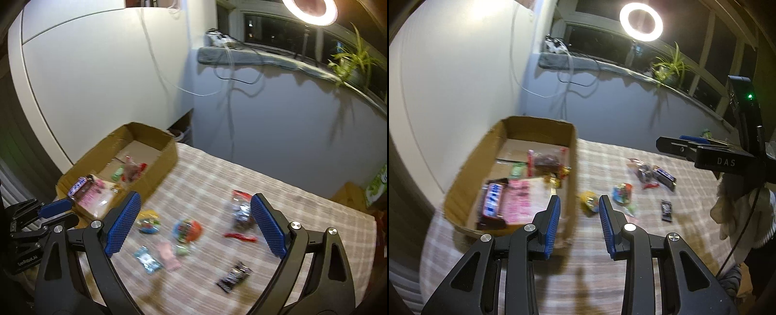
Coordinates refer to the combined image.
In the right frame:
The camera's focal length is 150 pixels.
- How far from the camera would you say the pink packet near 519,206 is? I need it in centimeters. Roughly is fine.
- The z-distance from the camera to the pink packet near 519,206 is 17 centimeters.
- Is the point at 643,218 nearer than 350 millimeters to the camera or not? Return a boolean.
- True
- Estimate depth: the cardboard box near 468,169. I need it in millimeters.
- The range from the camera to the cardboard box near 468,169 is 186 millimeters.
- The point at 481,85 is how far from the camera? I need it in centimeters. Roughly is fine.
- Seen from the camera, the point at 481,85 lies at a depth of 27 centimeters.
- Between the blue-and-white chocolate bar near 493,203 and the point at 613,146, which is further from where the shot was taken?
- Seen from the camera, of the point at 613,146 and the blue-and-white chocolate bar near 493,203 the further one is the point at 613,146.
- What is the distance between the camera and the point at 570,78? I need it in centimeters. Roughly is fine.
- Seen from the camera, the point at 570,78 lies at a depth of 63 centimeters.
